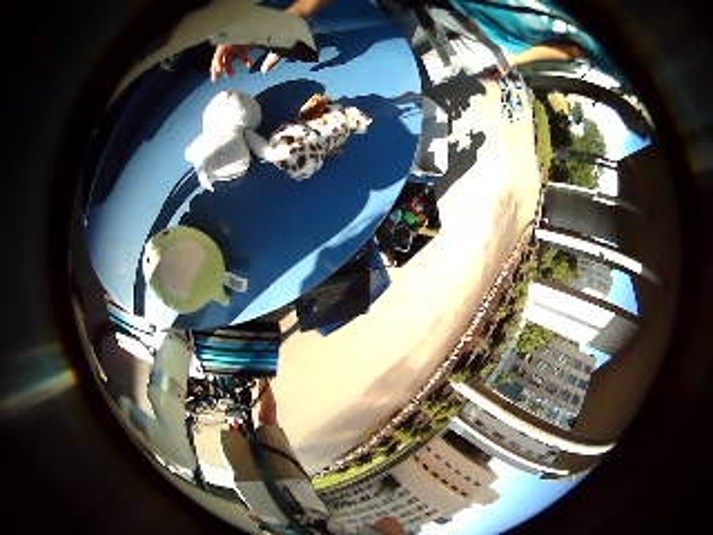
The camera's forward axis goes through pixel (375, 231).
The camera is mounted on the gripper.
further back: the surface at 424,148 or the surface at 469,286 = surface at 469,286
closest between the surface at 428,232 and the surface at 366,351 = surface at 428,232
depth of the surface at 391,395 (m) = 2.42
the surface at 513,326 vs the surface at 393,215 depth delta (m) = 3.20
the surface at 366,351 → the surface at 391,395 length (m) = 1.74
